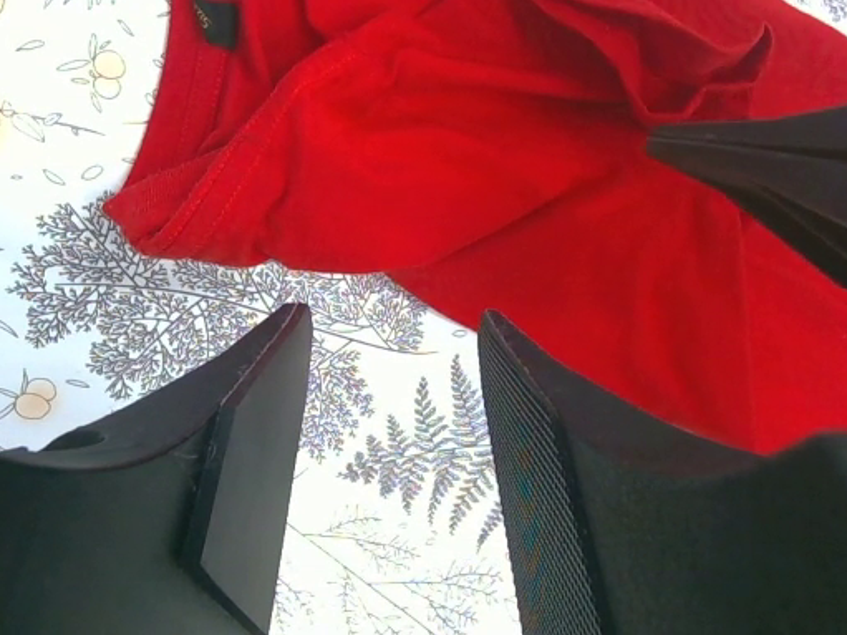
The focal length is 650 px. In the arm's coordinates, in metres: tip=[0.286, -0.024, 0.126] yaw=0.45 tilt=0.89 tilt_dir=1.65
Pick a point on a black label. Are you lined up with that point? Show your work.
Black label: at (217, 15)
Spot straight below the gripper: (276, 272)
Error right in the image: about -0.023 m
Error up in the image: about 0.092 m
Image right, in the arm's axes = (cos(yaw), sin(yaw)) = (cos(0.45), sin(0.45)) = (0.900, 0.435)
Image up, in the arm's axes = (-sin(yaw), cos(yaw)) = (-0.435, 0.900)
Move = error right * image right + error up * image up = -0.023 * (0.900, 0.435) + 0.092 * (-0.435, 0.900) = (-0.061, 0.073) m
Target = tip + move = (0.286, -0.024) + (-0.061, 0.073) = (0.225, 0.049) m
Distance to move = sqrt((-0.061)^2 + 0.073^2) = 0.095 m
Lined up (within 0.02 m)? 0.095 >= 0.02, so no
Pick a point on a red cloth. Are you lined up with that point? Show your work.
Red cloth: at (471, 22)
Spot straight below the gripper: (276, 272)
Error right in the image: about 0.076 m
Error up in the image: about 0.099 m
Image right, in the arm's axes = (cos(yaw), sin(yaw)) = (cos(0.45), sin(0.45)) = (0.900, 0.435)
Image up, in the arm's axes = (-sin(yaw), cos(yaw)) = (-0.435, 0.900)
Move = error right * image right + error up * image up = 0.076 * (0.900, 0.435) + 0.099 * (-0.435, 0.900) = (0.025, 0.122) m
Target = tip + move = (0.286, -0.024) + (0.025, 0.122) = (0.311, 0.098) m
Distance to move = sqrt(0.025^2 + 0.122^2) = 0.125 m
Lined up (within 0.02 m)? 0.125 >= 0.02, so no
